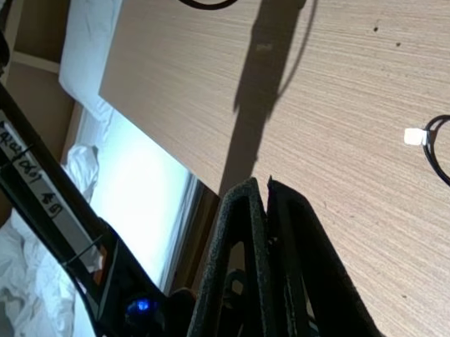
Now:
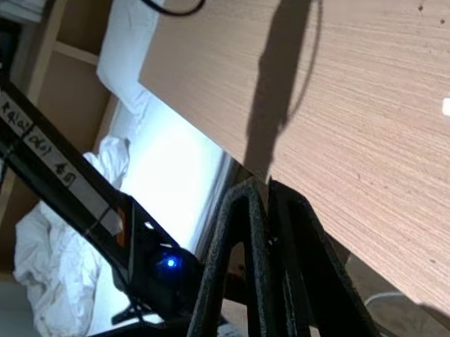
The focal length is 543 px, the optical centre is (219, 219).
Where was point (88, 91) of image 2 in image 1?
[52, 99]
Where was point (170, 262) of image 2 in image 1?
[141, 305]
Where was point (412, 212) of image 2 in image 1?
[381, 244]
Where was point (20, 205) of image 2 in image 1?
out of view
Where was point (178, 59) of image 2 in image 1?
[137, 73]
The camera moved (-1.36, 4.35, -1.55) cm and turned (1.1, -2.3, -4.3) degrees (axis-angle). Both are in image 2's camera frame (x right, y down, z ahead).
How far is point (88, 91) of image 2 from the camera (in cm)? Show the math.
Match in image 1: (52, 99)
Lens distortion: small
Without the rotation = (52, 99) rotated by (-1.1, 2.3, 4.3) degrees = (85, 100)
Shift in y = 100 - 91 = 9 px, too small to triangulate
Depth ≈ 239.4 cm
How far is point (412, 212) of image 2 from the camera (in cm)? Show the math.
Match in image 1: (381, 244)
Lens distortion: small
Without the rotation = (381, 244) rotated by (-1.1, 2.3, 4.3) degrees = (402, 268)
Shift in y = 268 - 212 = 56 px
Pixels from centre = 268 - 219 = 49 px
Depth = (focal length × move down - pixels from centre × move ahead) / shift = (543 × 4.35 - 49 × (-1.55)) / 56 = (2362.05 - (-75.95)) / 56 = 2438 / 56 = 43.5 cm
